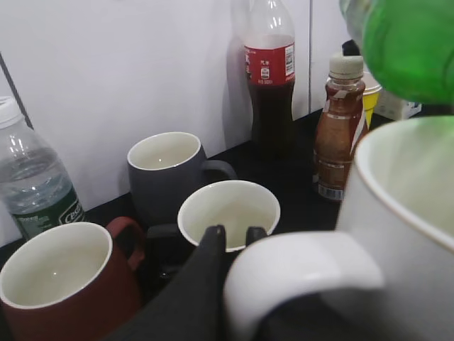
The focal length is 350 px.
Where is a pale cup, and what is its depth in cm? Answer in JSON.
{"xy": [228, 213], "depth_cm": 29.8}
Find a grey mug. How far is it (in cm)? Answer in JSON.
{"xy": [166, 171], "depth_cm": 32.8}
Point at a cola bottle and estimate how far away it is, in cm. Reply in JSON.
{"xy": [273, 71], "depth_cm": 40.0}
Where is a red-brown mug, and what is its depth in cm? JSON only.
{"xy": [56, 284], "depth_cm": 27.3}
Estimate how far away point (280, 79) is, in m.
0.404
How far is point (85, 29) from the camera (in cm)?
34.8
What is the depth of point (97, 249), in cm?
27.1
